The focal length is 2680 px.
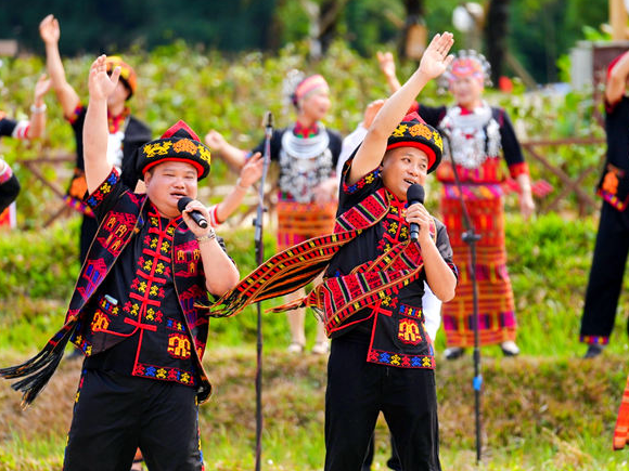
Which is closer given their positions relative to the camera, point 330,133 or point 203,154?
point 203,154

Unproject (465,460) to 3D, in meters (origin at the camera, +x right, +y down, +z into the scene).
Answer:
(1.04, 1.55, 18.49)

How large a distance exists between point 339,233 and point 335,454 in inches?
39.1

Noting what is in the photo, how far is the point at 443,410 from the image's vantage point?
19.8m

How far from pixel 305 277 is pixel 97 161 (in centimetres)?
136

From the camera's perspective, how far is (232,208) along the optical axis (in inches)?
542

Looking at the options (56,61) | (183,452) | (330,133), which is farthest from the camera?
(330,133)

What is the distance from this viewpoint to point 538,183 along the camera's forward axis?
22879 millimetres

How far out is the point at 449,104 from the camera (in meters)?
27.3

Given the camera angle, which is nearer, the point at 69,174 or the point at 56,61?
the point at 56,61

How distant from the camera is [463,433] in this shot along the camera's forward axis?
19.5 meters

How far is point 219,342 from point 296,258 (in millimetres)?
10571

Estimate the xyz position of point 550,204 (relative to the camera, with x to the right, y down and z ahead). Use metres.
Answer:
(2.24, -0.30, 25.55)

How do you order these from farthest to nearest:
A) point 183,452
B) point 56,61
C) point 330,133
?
point 330,133
point 56,61
point 183,452

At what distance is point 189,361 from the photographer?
11.3 metres

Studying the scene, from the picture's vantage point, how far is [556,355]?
20688mm

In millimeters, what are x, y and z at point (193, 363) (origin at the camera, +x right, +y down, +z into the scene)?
(-510, 540, 11315)

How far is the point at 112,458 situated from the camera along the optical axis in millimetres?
11116

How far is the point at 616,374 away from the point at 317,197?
8.47ft

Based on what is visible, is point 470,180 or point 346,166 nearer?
point 346,166

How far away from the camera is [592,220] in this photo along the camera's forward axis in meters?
24.7

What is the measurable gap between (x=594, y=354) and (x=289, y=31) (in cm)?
5067

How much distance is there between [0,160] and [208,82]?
667 inches
